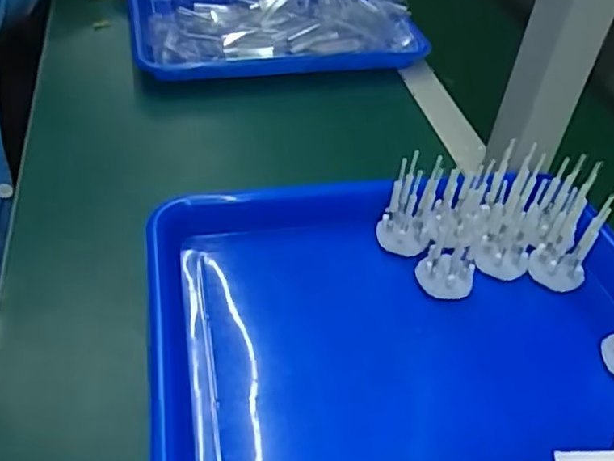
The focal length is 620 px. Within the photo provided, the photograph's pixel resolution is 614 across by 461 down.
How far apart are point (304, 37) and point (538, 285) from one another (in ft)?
1.272

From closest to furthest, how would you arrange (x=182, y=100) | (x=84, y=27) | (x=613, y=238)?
1. (x=613, y=238)
2. (x=182, y=100)
3. (x=84, y=27)

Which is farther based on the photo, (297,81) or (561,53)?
(297,81)

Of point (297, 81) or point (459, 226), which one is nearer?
point (459, 226)

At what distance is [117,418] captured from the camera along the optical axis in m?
0.797

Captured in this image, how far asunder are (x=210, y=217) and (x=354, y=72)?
0.338 m

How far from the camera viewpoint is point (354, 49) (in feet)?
2.317

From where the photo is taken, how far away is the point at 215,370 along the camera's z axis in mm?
372

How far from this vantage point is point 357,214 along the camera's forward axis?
1.525ft

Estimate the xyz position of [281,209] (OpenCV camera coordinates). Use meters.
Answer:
(-0.019, -0.016, 0.459)

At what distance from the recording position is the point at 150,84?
661 millimetres

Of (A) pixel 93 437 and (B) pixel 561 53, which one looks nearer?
(B) pixel 561 53

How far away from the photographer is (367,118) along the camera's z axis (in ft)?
2.275

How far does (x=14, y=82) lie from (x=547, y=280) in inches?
29.24

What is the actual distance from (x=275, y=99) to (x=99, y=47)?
0.221m

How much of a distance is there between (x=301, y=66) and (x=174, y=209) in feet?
1.063

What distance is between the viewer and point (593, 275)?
0.434m

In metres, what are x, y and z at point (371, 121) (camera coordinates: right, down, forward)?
(0.073, -0.123, 0.693)

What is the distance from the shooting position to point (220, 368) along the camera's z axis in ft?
1.219

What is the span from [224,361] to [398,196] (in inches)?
6.70

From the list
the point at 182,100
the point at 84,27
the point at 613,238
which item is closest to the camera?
the point at 613,238

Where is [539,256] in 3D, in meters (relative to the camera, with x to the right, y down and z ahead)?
(0.169, 0.019, 0.446)

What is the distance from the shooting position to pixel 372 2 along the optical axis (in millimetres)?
765
